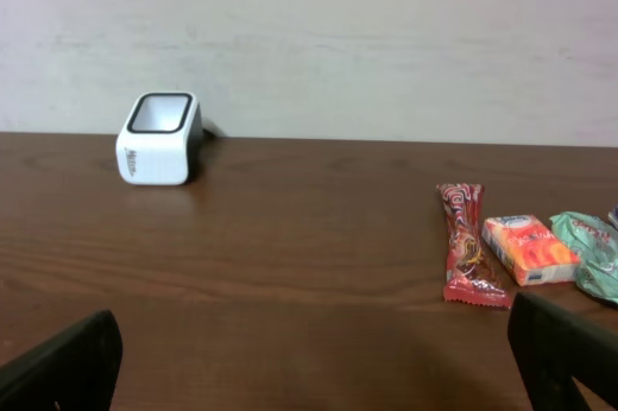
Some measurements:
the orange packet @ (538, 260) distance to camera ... 32.9 centimeters
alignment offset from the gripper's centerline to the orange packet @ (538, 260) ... 20.0 centimeters right and 11.6 centimeters down
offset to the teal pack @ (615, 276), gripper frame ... 24.4 centimeters right, 11.2 centimeters down and 17.8 centimeters forward
